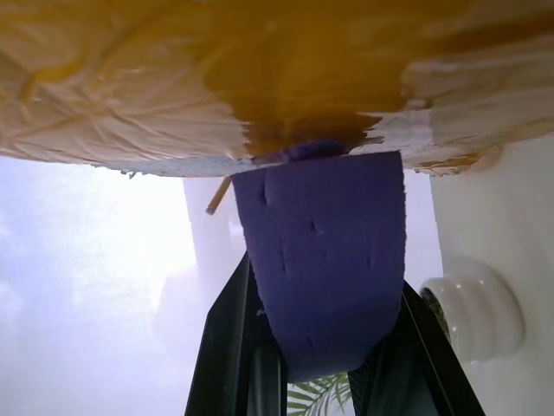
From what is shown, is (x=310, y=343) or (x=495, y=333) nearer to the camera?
(x=310, y=343)

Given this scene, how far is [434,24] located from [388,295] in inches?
1.71

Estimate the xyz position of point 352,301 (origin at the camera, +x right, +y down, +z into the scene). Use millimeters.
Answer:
(14, 16, 61)

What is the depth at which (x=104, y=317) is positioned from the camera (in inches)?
24.77

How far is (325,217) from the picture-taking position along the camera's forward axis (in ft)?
0.182

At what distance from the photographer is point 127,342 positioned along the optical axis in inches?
24.95

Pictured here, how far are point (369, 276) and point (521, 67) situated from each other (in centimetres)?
3.8

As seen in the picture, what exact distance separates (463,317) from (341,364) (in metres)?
0.375

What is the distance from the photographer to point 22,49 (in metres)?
0.041

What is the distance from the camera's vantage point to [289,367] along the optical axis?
0.065 m

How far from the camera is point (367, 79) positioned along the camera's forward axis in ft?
0.149

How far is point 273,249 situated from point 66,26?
0.131 ft

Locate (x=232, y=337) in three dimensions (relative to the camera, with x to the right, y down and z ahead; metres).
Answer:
(-0.008, 0.023, 0.063)

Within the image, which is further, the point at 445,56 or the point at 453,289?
the point at 453,289

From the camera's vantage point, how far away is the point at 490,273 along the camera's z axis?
1.295 feet

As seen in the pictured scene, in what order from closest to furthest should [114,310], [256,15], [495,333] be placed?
[256,15]
[495,333]
[114,310]

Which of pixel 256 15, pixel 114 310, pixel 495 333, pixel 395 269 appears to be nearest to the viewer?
pixel 256 15

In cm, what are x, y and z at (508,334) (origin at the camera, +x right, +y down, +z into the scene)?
(25.9, 13.7, 37.6)

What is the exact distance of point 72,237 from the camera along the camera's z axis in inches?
24.07

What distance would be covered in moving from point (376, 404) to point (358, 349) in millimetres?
14

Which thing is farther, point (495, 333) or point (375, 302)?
point (495, 333)

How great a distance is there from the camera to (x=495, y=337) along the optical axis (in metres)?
0.379
